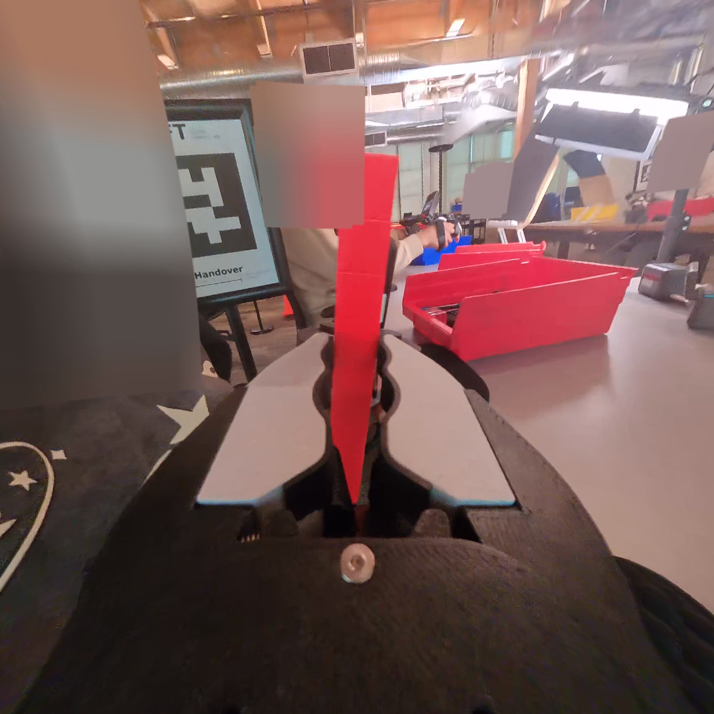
Estimate the distance between the camera and the spot at pixel [314, 447]. I need it in inches.
Answer:
Roughly 2.9 inches.
Can you measure the spot at pixel [274, 592] to the spot at pixel [707, 356] (inches)?
Answer:
Roughly 23.4 inches.
Camera-to-spot at pixel [672, 645] range (inches)?
Answer:
Roughly 5.5 inches.
Can you tell if the spot at pixel [707, 356] is more than 11 inches away from the camera? (Y/N)
Answer:
Y.
Between the spot at pixel [274, 62] and the spot at pixel [274, 592], which is at greater depth?
Answer:
The spot at pixel [274, 62].
Looking at this photo, what's the depth of the spot at pixel [330, 251] (inches)?
Answer:
Roughly 39.3 inches.
